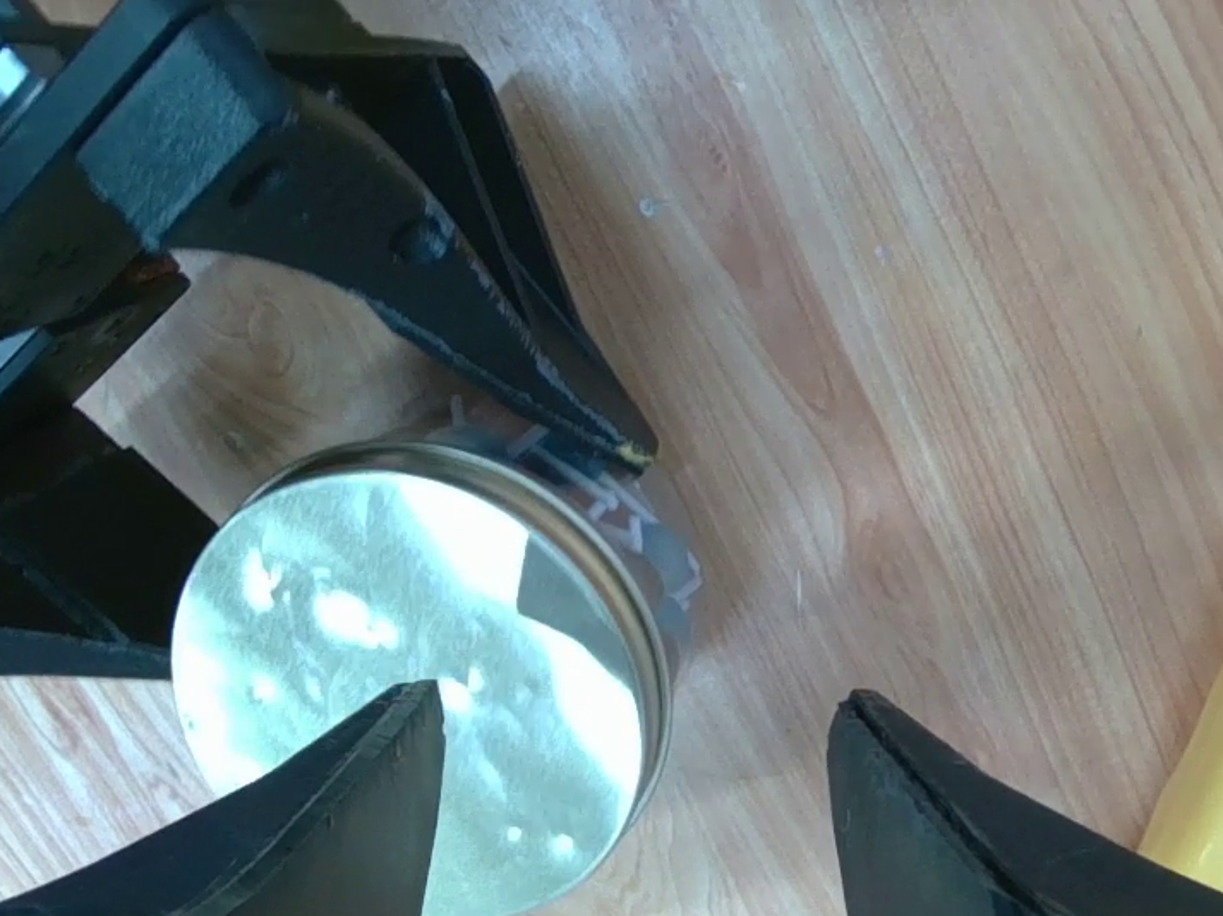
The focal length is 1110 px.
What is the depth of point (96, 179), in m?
0.11
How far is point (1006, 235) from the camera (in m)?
0.20
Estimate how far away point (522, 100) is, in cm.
21.0
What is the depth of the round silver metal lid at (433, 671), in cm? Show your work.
Actual span ≈ 7.8 cm
Endpoints: (217, 536), (639, 800)
Span in the image = sqrt((639 - 217)^2 + (800 - 536)^2) = 498 px
Distance = focal length * actual span / span in the image = 1110 * 7.8 / 498 = 17.4 cm
